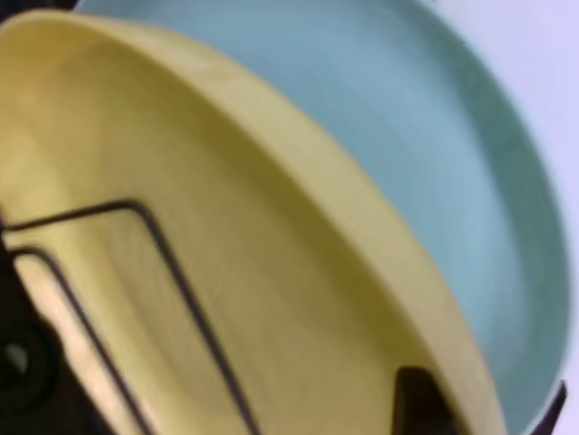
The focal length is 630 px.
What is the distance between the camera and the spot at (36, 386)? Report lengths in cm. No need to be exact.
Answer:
26 cm
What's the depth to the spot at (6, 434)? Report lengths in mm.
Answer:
245 mm
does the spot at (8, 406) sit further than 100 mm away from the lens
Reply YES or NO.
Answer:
YES
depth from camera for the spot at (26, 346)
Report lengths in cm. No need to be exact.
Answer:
25 cm
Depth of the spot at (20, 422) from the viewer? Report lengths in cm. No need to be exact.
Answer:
25 cm
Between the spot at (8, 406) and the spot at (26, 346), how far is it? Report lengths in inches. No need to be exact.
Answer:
1 in
